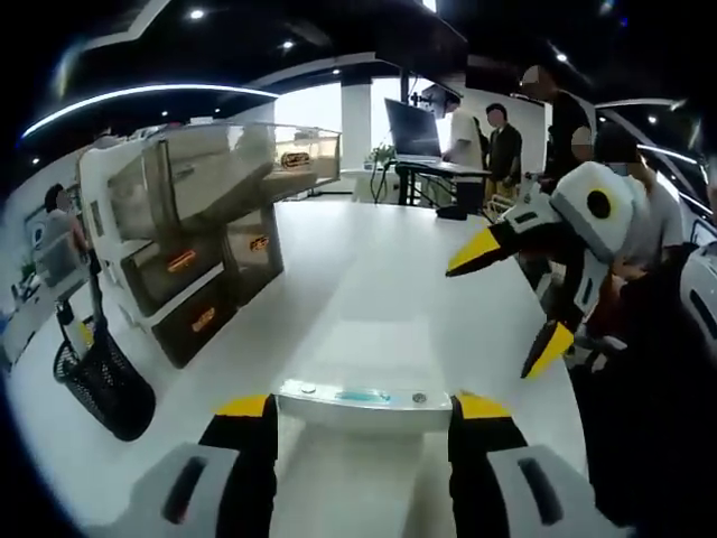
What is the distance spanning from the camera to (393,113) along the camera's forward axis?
25.41 inches

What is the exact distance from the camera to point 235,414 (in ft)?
0.260

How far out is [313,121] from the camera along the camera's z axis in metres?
3.924

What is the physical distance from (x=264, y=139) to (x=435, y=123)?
1000 millimetres

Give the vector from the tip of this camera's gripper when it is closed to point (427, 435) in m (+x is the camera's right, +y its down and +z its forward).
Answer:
(0.051, 0.062, 0.022)

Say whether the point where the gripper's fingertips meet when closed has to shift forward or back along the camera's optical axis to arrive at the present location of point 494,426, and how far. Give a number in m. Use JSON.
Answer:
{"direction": "back", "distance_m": 0.054}

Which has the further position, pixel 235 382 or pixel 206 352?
pixel 206 352

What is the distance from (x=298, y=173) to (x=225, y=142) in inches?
3.04

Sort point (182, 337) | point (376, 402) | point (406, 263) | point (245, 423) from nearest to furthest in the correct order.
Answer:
point (245, 423), point (376, 402), point (182, 337), point (406, 263)

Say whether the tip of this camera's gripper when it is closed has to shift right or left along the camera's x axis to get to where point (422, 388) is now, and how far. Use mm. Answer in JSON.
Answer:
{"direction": "right", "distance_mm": 54}

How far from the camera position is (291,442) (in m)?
0.142

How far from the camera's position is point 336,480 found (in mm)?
118

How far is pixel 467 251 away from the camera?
0.160 meters

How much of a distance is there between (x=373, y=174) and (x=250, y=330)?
1.958m

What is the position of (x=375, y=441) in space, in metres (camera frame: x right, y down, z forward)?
(0.010, 0.114, 0.145)

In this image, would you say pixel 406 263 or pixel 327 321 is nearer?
pixel 327 321

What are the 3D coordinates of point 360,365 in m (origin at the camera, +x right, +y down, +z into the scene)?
(-0.002, 0.074, 0.207)

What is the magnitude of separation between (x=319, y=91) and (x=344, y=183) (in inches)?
84.79

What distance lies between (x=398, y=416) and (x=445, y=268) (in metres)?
0.305

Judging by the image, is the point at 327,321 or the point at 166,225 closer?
the point at 166,225

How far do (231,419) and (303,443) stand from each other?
0.091 m

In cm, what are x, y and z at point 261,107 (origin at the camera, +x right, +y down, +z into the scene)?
(-217.9, -383.0, 368.5)

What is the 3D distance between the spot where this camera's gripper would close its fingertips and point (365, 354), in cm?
9.6

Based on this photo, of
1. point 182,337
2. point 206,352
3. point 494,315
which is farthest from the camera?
point 494,315

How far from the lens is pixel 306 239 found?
479mm

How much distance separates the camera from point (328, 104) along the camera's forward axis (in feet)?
12.218

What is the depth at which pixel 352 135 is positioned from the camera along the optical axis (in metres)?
4.043
